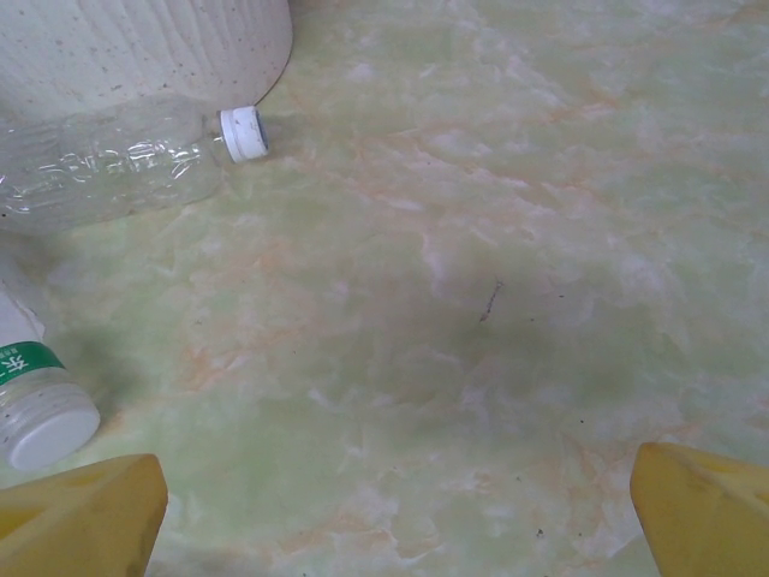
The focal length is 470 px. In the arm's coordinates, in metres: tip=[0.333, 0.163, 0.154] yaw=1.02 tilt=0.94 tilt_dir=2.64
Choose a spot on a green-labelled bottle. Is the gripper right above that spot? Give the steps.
Green-labelled bottle: at (36, 415)
Spot straight below the gripper: (419, 514)
Gap right in the image ≈ -0.166 m
Gap up in the image ≈ 0.039 m
Image right, in the arm's axes = (cos(yaw), sin(yaw)) = (cos(1.02), sin(1.02)) = (0.523, 0.852)
Image up, in the arm's axes = (-sin(yaw), cos(yaw)) = (-0.852, 0.523)
Move = gap right · image right + gap up · image up = -0.166 · (0.523, 0.852) + 0.039 · (-0.852, 0.523) = (-0.120, -0.121) m
Goal = tip + move = (0.333, 0.163) + (-0.120, -0.121) = (0.213, 0.042) m
Distance to move = √((-0.120)² + (-0.121)²) = 0.170 m
Lined up (within 0.02 m)? 0.170 ≥ 0.02, so no
